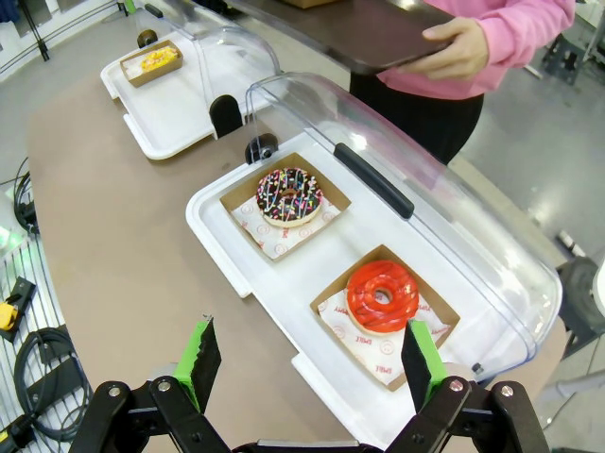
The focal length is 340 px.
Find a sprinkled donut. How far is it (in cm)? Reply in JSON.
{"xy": [288, 193], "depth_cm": 47.7}
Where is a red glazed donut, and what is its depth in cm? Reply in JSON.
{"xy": [388, 277], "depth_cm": 40.8}
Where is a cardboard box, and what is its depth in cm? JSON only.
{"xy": [444, 311], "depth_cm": 40.2}
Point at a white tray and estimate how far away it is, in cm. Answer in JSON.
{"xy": [166, 118], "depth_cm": 61.9}
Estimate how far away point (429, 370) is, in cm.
10.0
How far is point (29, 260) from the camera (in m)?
0.632
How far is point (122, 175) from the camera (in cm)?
55.4
